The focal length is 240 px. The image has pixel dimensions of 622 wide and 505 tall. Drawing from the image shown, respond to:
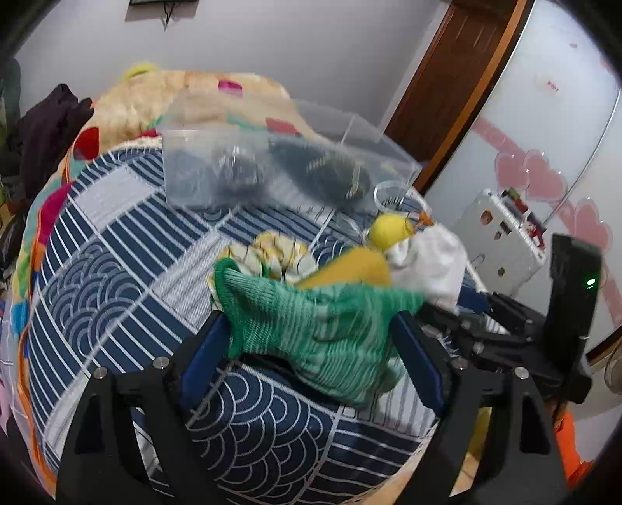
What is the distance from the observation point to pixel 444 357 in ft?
0.241

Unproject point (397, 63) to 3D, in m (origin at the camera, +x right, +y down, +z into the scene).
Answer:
(0.760, -1.662, 1.529)

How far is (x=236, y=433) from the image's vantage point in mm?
93

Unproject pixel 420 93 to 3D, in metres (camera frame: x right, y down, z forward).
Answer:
(0.964, -1.406, 1.623)

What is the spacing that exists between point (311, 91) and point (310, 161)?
173.5 cm

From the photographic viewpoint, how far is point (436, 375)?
66 mm

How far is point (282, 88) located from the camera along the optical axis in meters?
0.739

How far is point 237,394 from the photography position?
0.112 meters

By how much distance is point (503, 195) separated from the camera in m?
0.675

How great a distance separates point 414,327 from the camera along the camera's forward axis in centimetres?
9.5

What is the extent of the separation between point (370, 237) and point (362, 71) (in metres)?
1.979

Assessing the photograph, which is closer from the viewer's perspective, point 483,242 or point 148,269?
point 148,269

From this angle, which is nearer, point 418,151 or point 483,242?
point 483,242

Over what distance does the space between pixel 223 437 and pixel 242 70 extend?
166.6 cm

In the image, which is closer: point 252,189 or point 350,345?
point 350,345

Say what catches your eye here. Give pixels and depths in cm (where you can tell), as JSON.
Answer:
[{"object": "yellow ball", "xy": [389, 233], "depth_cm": 20.1}, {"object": "clear plastic box", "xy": [249, 167]}, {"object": "white cabinet", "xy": [502, 237], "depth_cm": 62.6}, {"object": "blue patterned bedspread", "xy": [117, 280], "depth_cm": 12.2}, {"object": "green knit cloth", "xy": [323, 330], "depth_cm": 10.7}, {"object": "quilt", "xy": [163, 101], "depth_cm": 44.7}]

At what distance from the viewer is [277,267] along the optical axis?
6.23 inches

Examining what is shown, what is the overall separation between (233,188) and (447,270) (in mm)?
184
